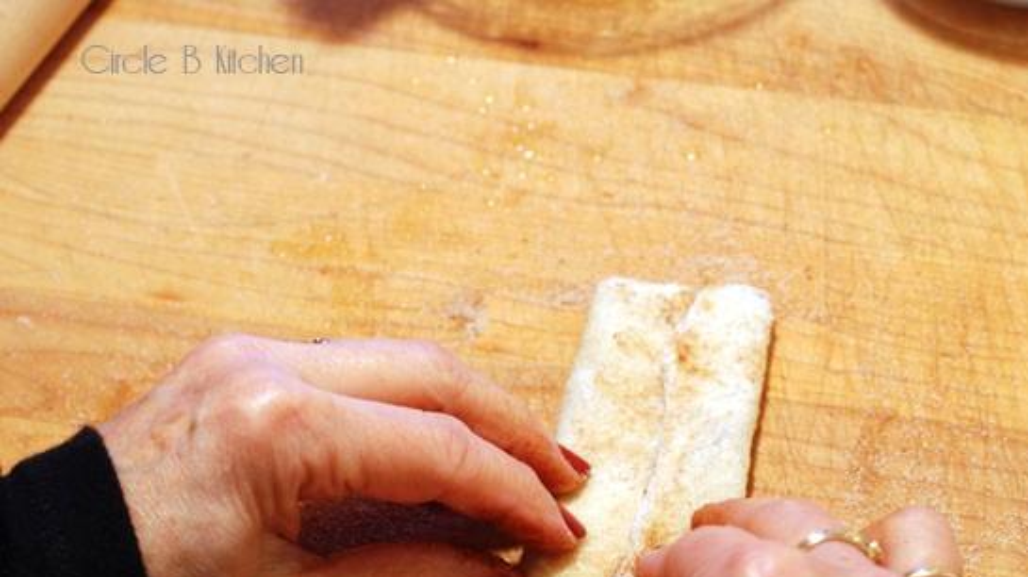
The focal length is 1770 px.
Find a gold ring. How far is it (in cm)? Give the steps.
Pixel: (845, 540)
Edge pixels: (806, 536), (883, 551)
Size in pixels = sqrt((883 - 806)^2 + (551 - 536)^2) = 78 px
Real size ≈ 2.0 cm
Distance from the camera = focal length * real size / size in pixels = 1770 * 2.0 / 78 = 45.4 cm
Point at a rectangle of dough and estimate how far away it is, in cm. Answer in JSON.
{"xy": [653, 438], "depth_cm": 51.2}
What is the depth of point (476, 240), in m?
0.574
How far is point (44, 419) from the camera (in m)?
0.541
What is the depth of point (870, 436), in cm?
52.3
